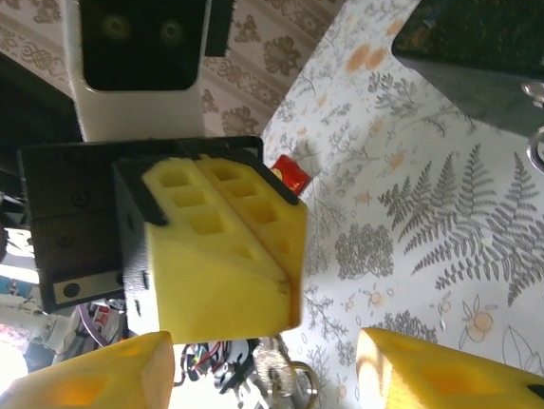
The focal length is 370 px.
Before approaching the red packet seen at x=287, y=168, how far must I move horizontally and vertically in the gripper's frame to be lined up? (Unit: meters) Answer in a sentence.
To line the gripper up with the red packet seen at x=287, y=168 in its own frame, it should move 0.035 m right and 0.083 m down.
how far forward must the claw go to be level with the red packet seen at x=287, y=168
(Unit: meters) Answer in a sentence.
Along the tool axis, the red packet seen at x=287, y=168 sits beyond the tool tip by 0.372 m.
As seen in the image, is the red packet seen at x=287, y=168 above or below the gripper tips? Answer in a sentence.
In the image, the red packet seen at x=287, y=168 is above the gripper tips.
